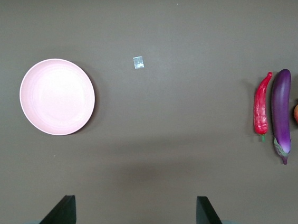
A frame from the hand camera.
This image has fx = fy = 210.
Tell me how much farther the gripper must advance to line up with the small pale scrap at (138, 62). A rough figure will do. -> 39 centimetres
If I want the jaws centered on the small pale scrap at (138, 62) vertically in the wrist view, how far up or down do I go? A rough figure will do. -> up: 19 centimetres
